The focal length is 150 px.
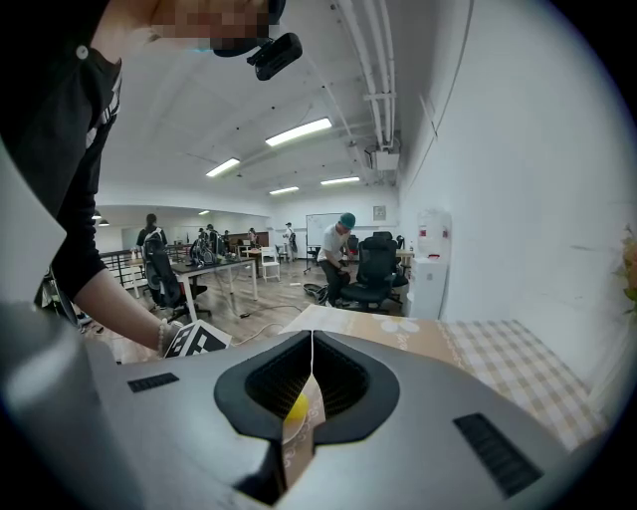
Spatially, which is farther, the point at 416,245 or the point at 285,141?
the point at 285,141

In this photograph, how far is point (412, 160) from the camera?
2.250m

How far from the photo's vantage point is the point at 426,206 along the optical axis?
69.78 inches

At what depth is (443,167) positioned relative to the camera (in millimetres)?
1065

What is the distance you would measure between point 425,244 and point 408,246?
7.255 feet

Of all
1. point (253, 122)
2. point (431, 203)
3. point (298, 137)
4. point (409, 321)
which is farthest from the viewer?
point (298, 137)

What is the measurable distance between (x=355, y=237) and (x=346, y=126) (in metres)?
3.835

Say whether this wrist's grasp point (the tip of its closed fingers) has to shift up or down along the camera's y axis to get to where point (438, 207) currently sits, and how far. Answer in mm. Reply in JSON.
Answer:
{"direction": "up", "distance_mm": 574}

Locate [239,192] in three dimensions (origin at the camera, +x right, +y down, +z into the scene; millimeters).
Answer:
(-2791, -2248, 4816)

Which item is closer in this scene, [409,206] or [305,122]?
[305,122]

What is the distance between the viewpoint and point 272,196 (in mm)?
5720

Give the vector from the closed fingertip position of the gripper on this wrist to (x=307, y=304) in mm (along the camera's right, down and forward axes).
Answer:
(-159, 755, 2292)

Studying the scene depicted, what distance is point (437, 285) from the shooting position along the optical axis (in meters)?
1.137

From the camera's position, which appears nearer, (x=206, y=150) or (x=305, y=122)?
(x=305, y=122)

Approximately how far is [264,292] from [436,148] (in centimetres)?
347.4

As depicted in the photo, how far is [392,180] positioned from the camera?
183.20 inches

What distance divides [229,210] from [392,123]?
5.068 m

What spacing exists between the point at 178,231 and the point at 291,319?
607.6 centimetres

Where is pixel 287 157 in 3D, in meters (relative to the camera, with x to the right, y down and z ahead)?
(-0.847, -2.756, 3.770)

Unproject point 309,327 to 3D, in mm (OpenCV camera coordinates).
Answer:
(-28, 253, 497)

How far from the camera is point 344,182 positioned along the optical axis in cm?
512.2

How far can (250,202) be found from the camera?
5.134 metres

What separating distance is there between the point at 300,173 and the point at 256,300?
424.7cm

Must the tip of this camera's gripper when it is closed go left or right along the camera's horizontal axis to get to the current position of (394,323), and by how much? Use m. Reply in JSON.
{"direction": "right", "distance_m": 0.283}

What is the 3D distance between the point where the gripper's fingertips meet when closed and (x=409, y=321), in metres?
0.538

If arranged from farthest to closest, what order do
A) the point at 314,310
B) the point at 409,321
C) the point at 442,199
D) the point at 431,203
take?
the point at 431,203 > the point at 442,199 > the point at 314,310 > the point at 409,321

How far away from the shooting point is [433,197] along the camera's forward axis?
4.806 ft
